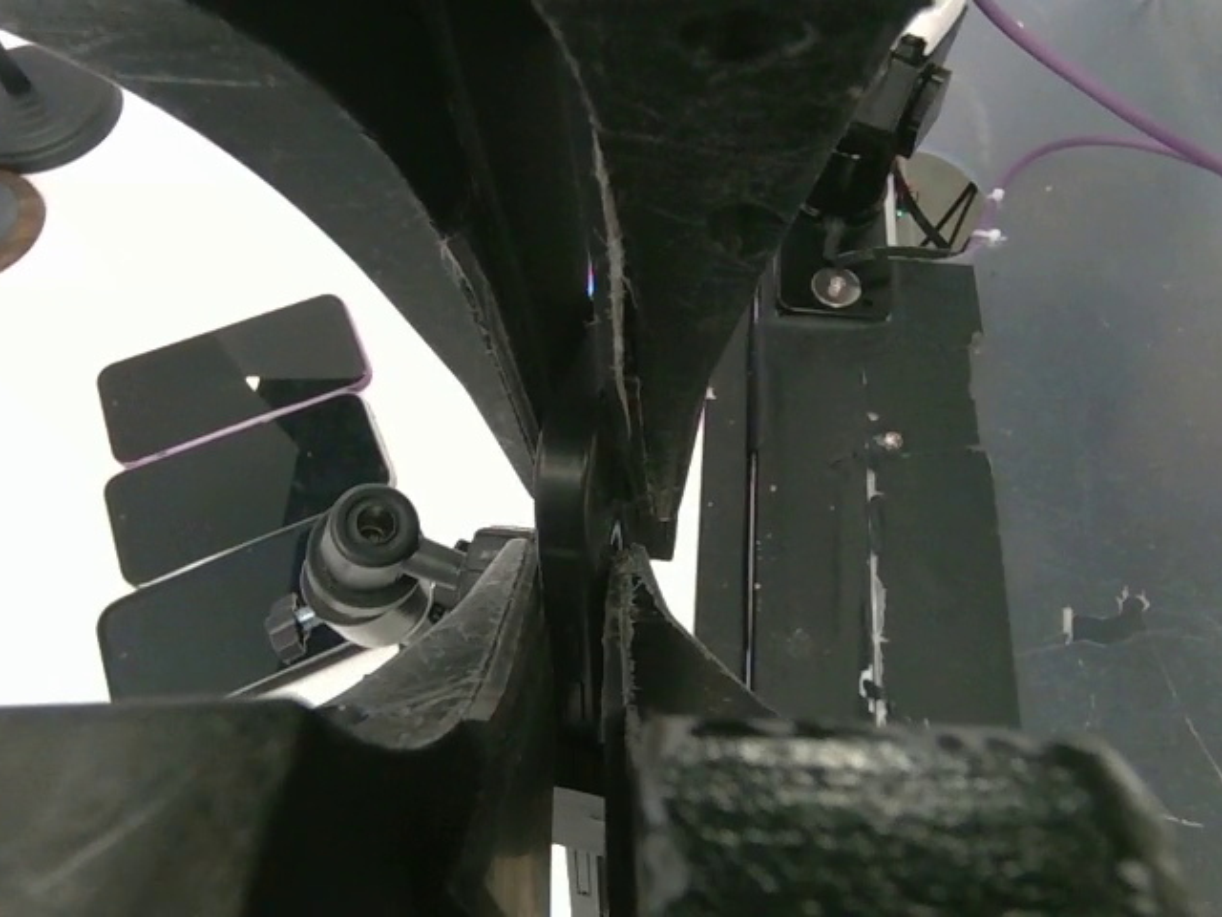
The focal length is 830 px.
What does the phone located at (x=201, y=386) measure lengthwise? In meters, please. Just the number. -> 0.146
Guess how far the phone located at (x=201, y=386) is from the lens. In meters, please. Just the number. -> 0.475
